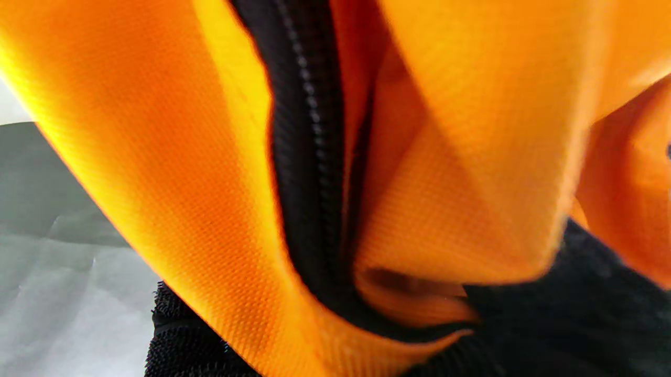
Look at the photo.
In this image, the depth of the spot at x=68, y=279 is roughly 44.4 cm.
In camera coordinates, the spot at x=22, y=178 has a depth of 41.5 cm.
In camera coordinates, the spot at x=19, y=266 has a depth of 41.0 cm.
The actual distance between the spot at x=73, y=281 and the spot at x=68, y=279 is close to 0.7 cm.
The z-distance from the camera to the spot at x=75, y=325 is 45.5 cm.
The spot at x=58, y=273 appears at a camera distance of 43.6 cm.
